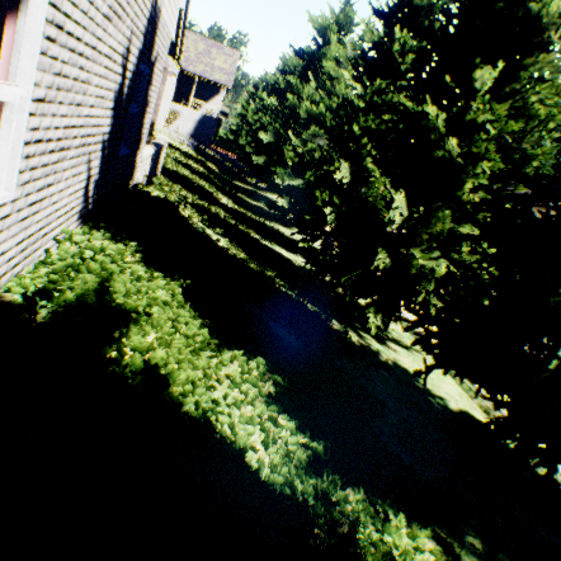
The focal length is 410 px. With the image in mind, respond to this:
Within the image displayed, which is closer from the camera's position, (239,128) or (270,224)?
(270,224)

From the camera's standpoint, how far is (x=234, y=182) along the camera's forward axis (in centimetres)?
2894

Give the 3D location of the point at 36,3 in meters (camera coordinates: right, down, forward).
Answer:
(-1.69, -1.92, 2.73)

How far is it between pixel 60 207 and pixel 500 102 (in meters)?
8.69

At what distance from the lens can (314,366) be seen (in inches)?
219

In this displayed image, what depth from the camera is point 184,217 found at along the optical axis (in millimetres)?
8961

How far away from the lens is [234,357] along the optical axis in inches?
177

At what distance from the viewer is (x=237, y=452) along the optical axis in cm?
325

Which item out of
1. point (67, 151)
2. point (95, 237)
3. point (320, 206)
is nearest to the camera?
point (67, 151)

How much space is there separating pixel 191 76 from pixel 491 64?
41.1 metres

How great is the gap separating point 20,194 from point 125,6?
2.89m

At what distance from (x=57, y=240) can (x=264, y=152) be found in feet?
69.7

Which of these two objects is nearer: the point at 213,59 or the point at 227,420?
the point at 227,420

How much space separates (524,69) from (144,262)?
316 inches

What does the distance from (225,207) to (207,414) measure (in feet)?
48.2

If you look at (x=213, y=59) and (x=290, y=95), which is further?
(x=213, y=59)

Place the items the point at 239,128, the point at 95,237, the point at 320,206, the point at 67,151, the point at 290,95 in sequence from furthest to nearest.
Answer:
the point at 239,128 > the point at 290,95 > the point at 320,206 > the point at 95,237 > the point at 67,151

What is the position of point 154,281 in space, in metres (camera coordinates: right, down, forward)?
(-1.44, 0.00, 4.71)

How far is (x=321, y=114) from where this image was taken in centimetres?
1836

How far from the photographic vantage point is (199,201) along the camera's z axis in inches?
600

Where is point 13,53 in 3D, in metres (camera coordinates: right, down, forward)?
(-1.94, -1.65, 2.89)

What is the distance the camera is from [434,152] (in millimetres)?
7924

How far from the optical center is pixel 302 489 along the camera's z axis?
3301 mm
